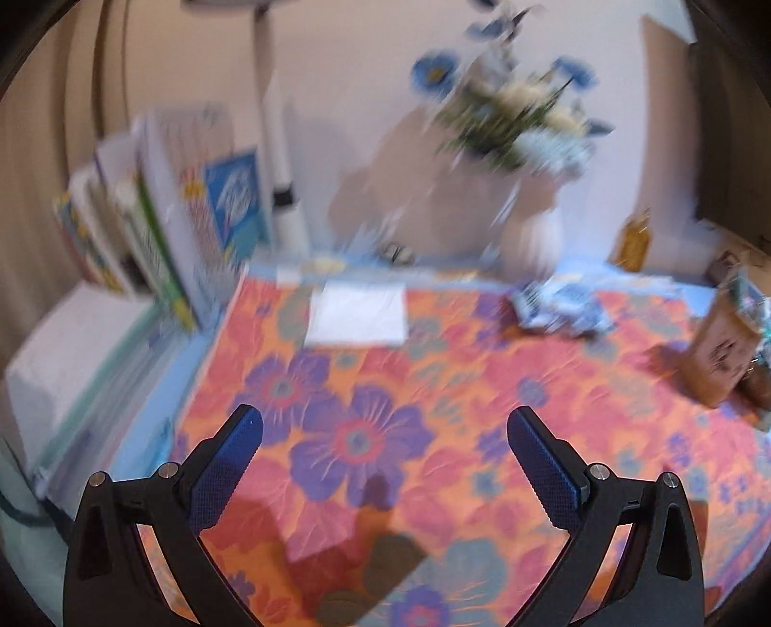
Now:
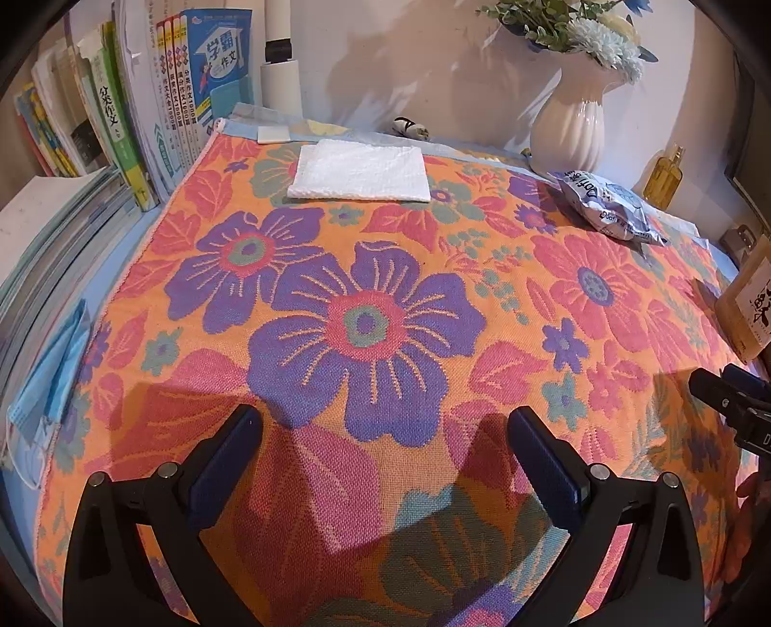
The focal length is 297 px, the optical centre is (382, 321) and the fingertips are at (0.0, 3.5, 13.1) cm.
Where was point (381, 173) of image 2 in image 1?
[371, 319]
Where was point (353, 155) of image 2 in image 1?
[350, 301]
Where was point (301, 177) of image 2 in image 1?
[313, 325]
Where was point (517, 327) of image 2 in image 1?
[458, 436]
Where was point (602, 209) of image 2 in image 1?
[546, 321]
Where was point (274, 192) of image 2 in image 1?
[295, 336]
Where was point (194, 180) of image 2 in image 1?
[233, 323]
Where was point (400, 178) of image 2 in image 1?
[385, 322]
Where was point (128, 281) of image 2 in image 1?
[196, 405]
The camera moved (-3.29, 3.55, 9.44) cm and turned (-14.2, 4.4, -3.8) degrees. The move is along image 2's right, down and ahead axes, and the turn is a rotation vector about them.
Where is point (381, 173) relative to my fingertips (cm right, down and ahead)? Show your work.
Same point in image 1: (371, 319)
Lens distortion: too large to triangulate
Estimated depth ≈ 22.2 cm
Right of the camera ≈ -0.1 cm
Down from the camera ≈ -12.1 cm
Offset = (right, down, depth) - fingertips = (-0.1, -12.1, 22.2) - (0.0, 3.5, 13.1) = (-0.1, -15.6, 9.1) cm
Would closing now pinch that exact spot? no
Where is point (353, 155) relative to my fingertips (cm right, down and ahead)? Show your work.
Same point in image 1: (350, 301)
Lens distortion: too large to triangulate
Estimated depth ≈ 23.4 cm
Right of the camera ≈ -2.6 cm
Down from the camera ≈ -14.8 cm
Offset = (right, down, depth) - fingertips = (-2.6, -14.8, 23.4) - (0.0, 3.5, 13.1) = (-2.6, -18.3, 10.3) cm
Would closing now pinch that exact spot? no
